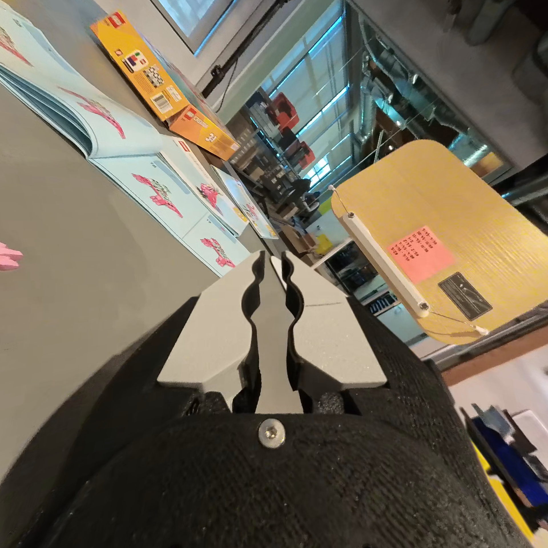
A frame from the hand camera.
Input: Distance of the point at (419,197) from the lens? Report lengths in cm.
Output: 41.3 cm
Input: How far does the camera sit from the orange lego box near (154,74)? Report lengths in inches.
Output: 15.5 in
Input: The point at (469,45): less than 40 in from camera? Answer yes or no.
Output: no
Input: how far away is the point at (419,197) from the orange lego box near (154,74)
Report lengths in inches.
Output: 20.1 in
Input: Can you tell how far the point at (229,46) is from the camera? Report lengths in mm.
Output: 2843 mm
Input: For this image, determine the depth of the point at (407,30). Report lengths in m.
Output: 2.338 m
